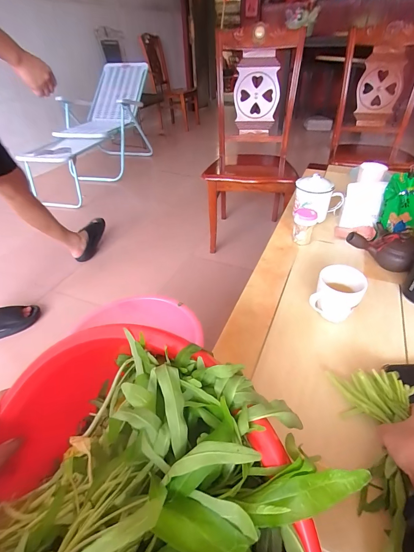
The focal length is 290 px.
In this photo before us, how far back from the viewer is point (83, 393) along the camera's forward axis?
1.386 feet

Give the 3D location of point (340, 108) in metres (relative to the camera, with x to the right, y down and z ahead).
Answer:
(0.887, -1.107, 1.867)

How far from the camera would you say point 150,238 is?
1.796 meters

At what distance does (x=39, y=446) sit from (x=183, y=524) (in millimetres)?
316

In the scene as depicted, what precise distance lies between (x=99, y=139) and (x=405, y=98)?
2.322 meters

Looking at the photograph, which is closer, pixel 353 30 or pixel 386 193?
pixel 386 193

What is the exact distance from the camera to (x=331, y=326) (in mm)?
530

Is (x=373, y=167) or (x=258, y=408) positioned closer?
(x=258, y=408)

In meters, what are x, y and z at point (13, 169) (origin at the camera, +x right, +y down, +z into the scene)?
(-0.812, -0.448, 1.240)

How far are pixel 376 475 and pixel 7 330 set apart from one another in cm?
139.2

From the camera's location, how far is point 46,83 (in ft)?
3.380

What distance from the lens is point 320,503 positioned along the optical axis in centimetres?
19.7

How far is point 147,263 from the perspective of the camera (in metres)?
1.611

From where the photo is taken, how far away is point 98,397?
430 mm

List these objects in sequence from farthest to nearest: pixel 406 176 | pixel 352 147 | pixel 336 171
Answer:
pixel 352 147 > pixel 336 171 > pixel 406 176

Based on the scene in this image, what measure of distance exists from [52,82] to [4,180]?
437 mm

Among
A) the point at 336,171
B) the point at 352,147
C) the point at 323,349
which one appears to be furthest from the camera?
the point at 352,147

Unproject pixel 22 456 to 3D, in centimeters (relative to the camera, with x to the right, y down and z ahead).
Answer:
(-24.5, 24.0, 38.7)

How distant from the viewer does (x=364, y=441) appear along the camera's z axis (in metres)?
0.386

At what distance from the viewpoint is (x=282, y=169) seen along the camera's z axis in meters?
1.716

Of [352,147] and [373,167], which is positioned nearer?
[373,167]

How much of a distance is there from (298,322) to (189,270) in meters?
1.104

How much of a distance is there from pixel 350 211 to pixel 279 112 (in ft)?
3.521
